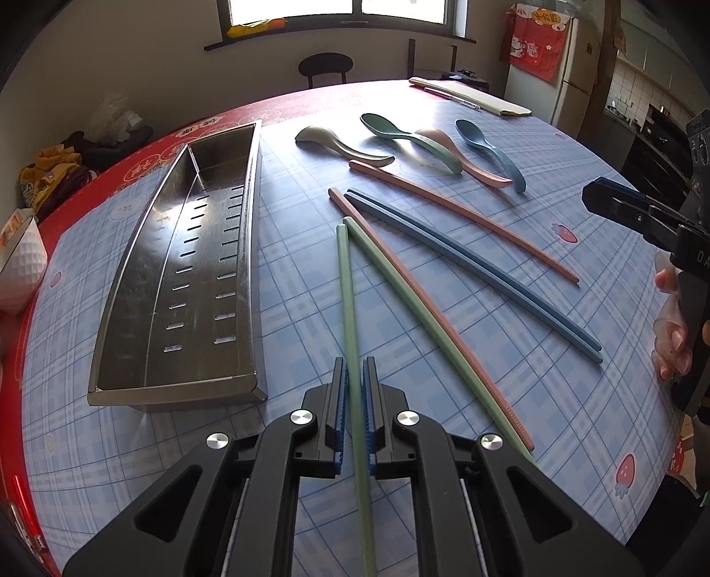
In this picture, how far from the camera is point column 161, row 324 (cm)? 14.6 centimetres.
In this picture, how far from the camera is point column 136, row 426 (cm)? 10.7 centimetres.
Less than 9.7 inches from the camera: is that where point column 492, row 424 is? Yep.
